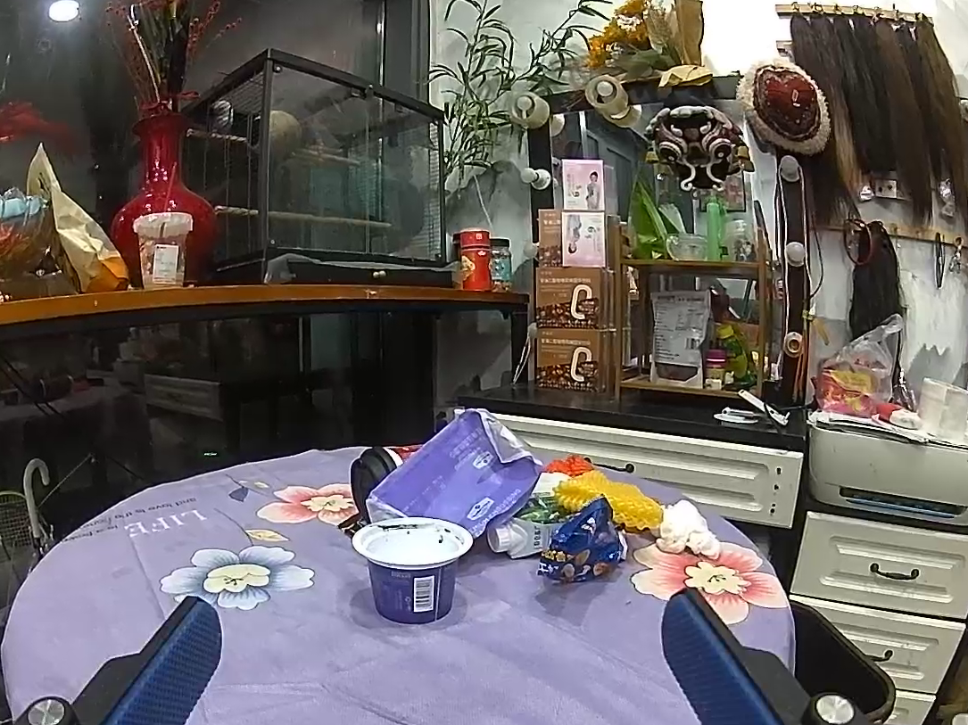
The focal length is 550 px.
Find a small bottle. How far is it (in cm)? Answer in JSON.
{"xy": [517, 535], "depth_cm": 48.5}
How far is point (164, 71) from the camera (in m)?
0.815
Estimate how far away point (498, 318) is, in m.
1.631
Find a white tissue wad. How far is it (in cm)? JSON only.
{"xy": [688, 528], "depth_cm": 49.2}
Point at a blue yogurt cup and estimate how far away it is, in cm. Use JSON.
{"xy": [414, 568], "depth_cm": 37.4}
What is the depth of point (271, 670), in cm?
32.6
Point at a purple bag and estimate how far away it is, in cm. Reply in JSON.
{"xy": [454, 474], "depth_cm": 51.1}
